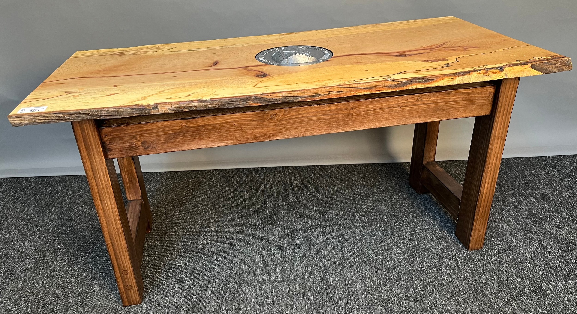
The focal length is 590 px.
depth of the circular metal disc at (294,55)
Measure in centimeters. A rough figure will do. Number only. 126
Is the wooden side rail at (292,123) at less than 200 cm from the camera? Yes
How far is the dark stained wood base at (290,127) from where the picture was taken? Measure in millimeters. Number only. 1154
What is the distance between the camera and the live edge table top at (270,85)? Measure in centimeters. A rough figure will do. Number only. 109
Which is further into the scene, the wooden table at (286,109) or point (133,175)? point (133,175)
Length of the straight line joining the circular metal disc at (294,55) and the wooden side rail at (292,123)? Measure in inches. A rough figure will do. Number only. 7
